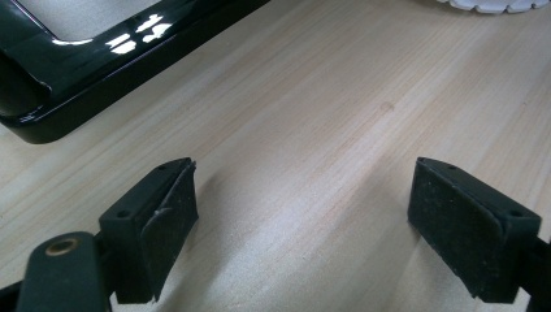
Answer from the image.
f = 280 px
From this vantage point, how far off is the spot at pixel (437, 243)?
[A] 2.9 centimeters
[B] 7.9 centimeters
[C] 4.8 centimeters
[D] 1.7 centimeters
B
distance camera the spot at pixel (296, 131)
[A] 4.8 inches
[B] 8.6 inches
A
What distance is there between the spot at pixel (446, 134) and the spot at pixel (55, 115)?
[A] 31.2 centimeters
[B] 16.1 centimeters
B
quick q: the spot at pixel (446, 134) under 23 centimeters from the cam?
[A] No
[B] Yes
B
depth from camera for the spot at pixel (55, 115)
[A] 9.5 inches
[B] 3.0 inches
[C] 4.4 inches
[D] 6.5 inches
C
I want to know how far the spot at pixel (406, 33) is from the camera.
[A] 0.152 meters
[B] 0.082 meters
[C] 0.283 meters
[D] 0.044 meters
A
